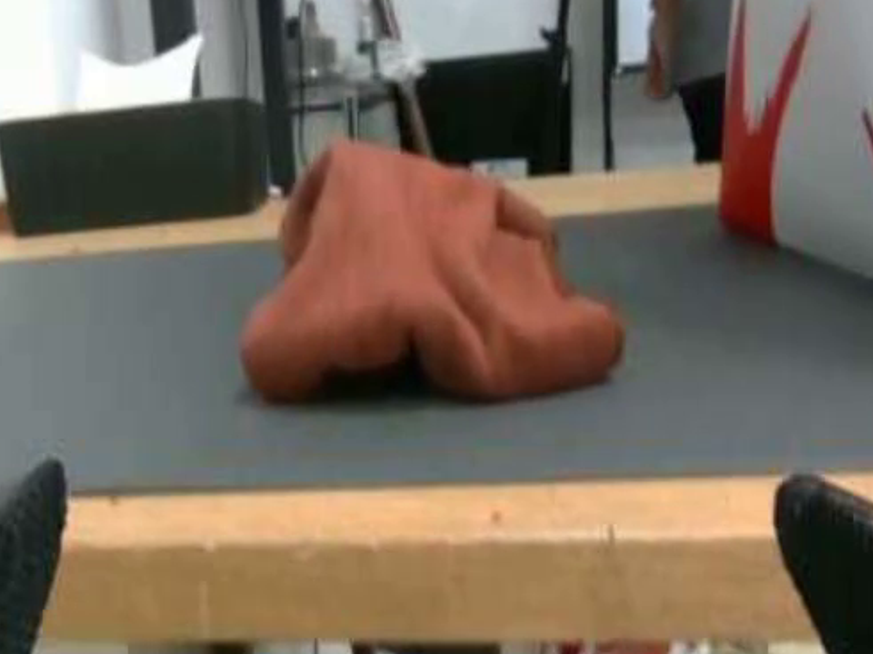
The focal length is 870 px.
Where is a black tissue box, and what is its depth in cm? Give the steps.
Location: (130, 166)
Edges: (4, 180), (266, 151)
Apparent span = √((266 − 4)² + (180 − 151)²) = 264 px
True span ≈ 24.9 cm
Distance from the camera = focal length × true span ÷ apparent span = 870 × 24.9 ÷ 264 = 82.1 cm
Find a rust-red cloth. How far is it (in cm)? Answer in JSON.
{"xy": [422, 260], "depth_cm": 30.1}
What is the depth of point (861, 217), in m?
0.359
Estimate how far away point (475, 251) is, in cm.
31.9
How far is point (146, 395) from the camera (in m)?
0.338
